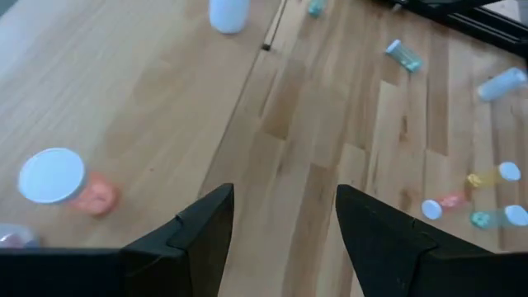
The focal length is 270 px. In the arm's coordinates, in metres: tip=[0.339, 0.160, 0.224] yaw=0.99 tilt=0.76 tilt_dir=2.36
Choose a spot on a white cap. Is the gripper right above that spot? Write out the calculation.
White cap: at (61, 178)
Spot straight below the gripper: (239, 240)
Gap right in the image: about -0.100 m
Gap up in the image: about 0.011 m
Image right, in the arm's axes = (cos(yaw), sin(yaw)) = (cos(0.99), sin(0.99)) = (0.549, 0.836)
Image up, in the arm's axes = (-sin(yaw), cos(yaw)) = (-0.836, 0.549)
Move = gap right * image right + gap up * image up = -0.100 * (0.549, 0.836) + 0.011 * (-0.836, 0.549) = (-0.064, -0.078) m
Goal = tip + move = (0.339, 0.160) + (-0.064, -0.078) = (0.275, 0.082) m
Length of the move = sqrt((-0.064)^2 + (-0.078)^2) = 0.101 m
Lined up (within 0.02 m)? 0.101 >= 0.02, so no
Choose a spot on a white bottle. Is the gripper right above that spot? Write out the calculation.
White bottle: at (228, 13)
Spot straight below the gripper: (239, 240)
Gap right in the image: about -0.030 m
Gap up in the image: about 0.174 m
Image right, in the arm's axes = (cos(yaw), sin(yaw)) = (cos(0.99), sin(0.99)) = (0.549, 0.836)
Image up, in the arm's axes = (-sin(yaw), cos(yaw)) = (-0.836, 0.549)
Move = gap right * image right + gap up * image up = -0.030 * (0.549, 0.836) + 0.174 * (-0.836, 0.549) = (-0.162, 0.070) m
Goal = tip + move = (0.339, 0.160) + (-0.162, 0.070) = (0.177, 0.230) m
Length of the move = sqrt((-0.162)^2 + 0.070^2) = 0.176 m
Lined up (within 0.02 m)? 0.176 >= 0.02, so no
